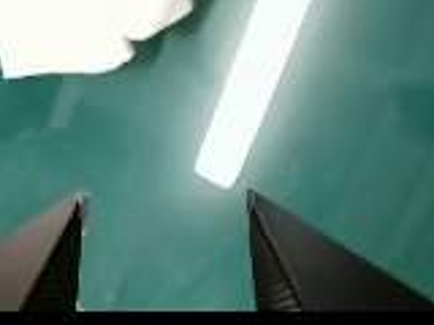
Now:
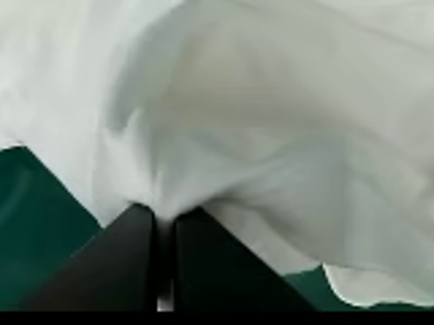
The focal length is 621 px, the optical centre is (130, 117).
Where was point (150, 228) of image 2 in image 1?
on the gripper
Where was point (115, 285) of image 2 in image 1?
on the gripper
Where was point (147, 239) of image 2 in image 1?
on the gripper
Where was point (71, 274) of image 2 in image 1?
on the gripper
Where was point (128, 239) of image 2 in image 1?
on the gripper
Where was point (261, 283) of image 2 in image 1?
on the gripper
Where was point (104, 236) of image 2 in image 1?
on the gripper
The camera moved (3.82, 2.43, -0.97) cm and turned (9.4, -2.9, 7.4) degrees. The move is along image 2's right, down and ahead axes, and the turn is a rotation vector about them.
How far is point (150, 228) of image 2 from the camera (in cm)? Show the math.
In image 1: it moves with the camera, so can't triangulate
Depth by eye ≈ 14.1 cm
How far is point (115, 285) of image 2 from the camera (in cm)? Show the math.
In image 1: it moves with the camera, so can't triangulate
Depth by eye ≈ 11.2 cm
